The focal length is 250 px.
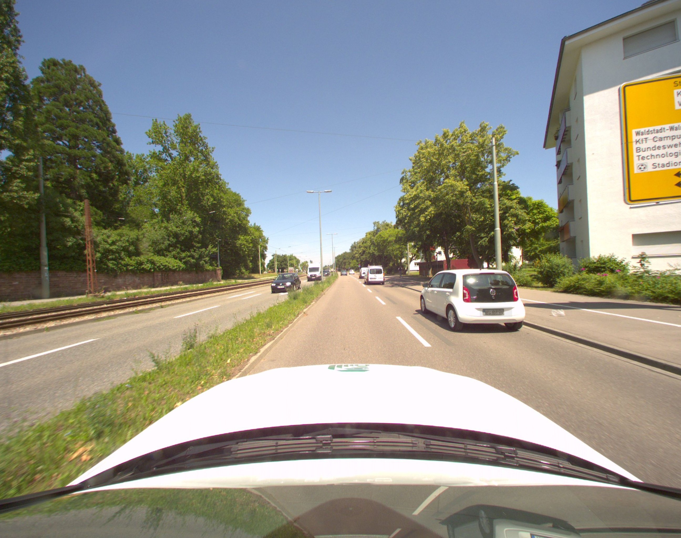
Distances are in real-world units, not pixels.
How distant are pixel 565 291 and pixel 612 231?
643 cm

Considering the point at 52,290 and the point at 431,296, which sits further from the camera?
the point at 52,290

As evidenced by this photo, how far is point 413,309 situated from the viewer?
9567mm

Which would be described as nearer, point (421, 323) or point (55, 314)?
point (421, 323)

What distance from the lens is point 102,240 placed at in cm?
2368

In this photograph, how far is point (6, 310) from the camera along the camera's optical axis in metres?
13.1

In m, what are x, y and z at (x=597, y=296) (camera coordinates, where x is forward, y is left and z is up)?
(9.74, -9.62, -1.10)

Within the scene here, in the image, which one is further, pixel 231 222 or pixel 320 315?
pixel 231 222

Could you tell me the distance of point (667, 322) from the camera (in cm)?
576

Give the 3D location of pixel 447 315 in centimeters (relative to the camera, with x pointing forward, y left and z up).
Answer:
(647, -258, -120)

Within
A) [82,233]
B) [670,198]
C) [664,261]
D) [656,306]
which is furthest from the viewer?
[82,233]

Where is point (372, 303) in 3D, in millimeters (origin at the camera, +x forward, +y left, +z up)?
(11378, -1222, -1604)

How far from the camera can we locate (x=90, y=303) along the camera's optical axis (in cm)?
1691

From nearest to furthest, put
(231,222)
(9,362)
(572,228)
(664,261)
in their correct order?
1. (9,362)
2. (664,261)
3. (572,228)
4. (231,222)

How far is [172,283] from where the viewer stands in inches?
1299

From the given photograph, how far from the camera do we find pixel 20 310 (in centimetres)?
1343

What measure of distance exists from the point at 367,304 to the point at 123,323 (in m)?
9.13

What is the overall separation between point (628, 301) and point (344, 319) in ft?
30.9

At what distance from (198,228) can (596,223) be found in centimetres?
4303

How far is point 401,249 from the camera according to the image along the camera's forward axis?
44.5 metres

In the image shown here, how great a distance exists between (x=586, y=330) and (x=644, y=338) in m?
0.82

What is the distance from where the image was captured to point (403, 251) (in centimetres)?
4640

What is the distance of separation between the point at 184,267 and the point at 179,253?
198 cm
